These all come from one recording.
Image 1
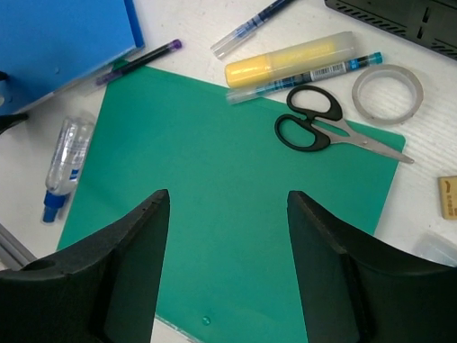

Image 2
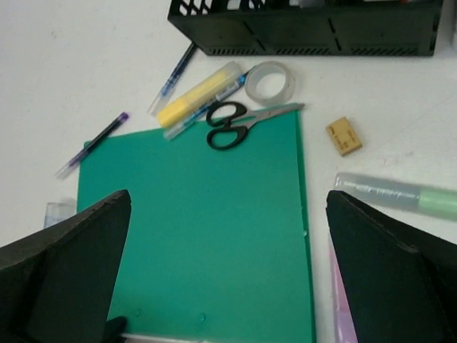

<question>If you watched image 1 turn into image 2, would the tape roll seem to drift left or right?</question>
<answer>left</answer>
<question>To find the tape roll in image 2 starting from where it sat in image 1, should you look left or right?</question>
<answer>left</answer>
